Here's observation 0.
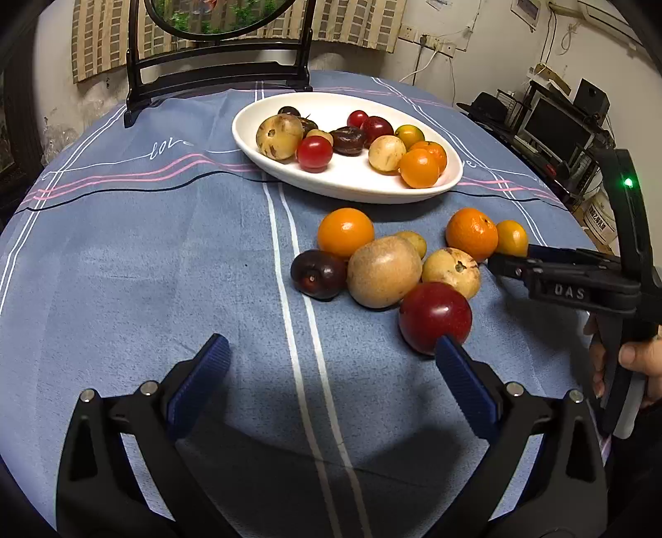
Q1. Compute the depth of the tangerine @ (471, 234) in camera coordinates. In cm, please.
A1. Its depth is about 17.0cm.

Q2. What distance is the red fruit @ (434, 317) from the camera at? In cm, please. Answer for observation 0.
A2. The red fruit @ (434, 317) sits about 11.2cm away.

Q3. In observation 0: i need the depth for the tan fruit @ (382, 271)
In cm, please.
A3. It's 12.8cm away.

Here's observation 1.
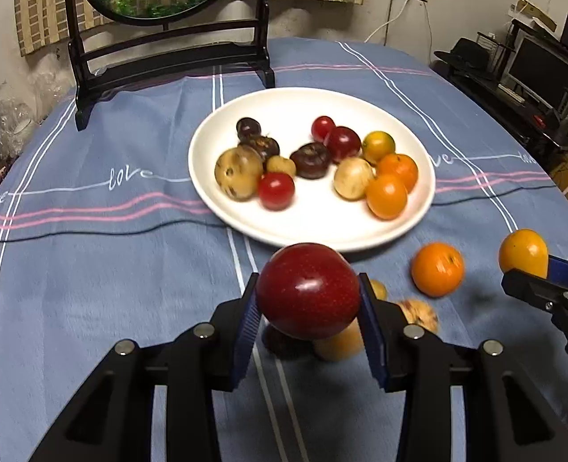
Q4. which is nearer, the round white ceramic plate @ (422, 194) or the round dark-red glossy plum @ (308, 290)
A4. That's the round dark-red glossy plum.

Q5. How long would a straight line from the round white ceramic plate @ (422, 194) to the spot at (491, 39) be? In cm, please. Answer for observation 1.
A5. Estimated: 138.1cm.

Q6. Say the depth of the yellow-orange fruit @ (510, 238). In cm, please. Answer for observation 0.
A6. About 18.2cm.

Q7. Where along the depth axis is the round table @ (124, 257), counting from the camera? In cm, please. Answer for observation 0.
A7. Depth: 13.9cm.

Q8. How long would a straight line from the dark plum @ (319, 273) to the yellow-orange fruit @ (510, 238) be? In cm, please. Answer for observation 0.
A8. Looks like 17.2cm.

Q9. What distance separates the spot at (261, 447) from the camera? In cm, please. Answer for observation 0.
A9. Somewhere near 9.1cm.

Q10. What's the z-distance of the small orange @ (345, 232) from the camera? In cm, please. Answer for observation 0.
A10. The camera is 15.0cm from the small orange @ (345, 232).

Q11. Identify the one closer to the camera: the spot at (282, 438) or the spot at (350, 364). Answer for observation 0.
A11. The spot at (282, 438), I think.

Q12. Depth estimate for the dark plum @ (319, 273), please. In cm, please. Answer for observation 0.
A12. Roughly 13.7cm.

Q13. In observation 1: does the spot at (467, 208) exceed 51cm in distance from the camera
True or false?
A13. false

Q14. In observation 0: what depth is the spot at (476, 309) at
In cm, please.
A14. Its depth is about 16.0cm.

